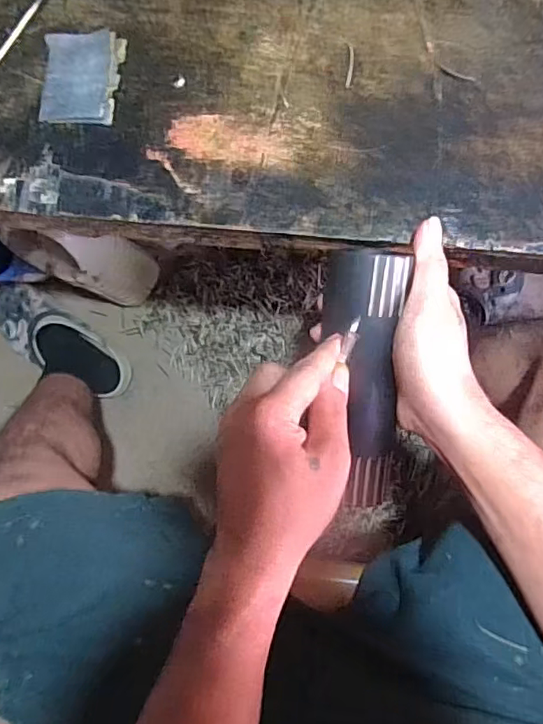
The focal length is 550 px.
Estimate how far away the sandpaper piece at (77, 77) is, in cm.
42.0
